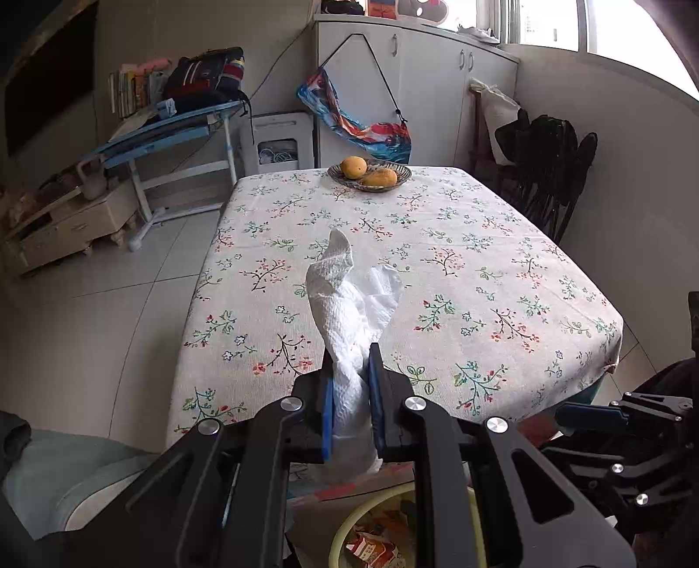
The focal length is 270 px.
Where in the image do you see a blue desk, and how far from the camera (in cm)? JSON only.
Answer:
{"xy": [175, 131], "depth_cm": 81.7}

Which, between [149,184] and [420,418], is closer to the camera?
[420,418]

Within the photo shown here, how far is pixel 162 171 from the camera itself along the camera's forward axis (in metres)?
1.21

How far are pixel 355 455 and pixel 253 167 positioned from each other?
138.0cm

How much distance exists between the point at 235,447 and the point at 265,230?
31.2cm

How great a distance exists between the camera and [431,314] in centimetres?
23.6

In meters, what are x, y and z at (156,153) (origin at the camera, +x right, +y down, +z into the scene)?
(-1.106, -0.756, 1.131)

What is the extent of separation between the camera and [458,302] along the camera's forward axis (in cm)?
24.7

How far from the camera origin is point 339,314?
0.361 feet

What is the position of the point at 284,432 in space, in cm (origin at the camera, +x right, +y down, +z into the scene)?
(-1.7, 4.0, 6.4)

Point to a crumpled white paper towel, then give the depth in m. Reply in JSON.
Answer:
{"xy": [350, 306], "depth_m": 0.118}

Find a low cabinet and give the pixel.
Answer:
[66, 223]

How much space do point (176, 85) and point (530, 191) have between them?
1763mm

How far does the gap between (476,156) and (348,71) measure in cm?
86.3

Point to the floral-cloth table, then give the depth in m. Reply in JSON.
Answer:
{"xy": [437, 262], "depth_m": 0.295}

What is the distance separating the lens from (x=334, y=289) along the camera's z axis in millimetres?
118

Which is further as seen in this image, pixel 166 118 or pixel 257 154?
pixel 257 154

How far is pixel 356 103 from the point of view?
1091mm

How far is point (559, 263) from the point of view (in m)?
0.29

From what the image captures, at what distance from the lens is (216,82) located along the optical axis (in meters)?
0.75

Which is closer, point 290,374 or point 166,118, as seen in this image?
point 290,374
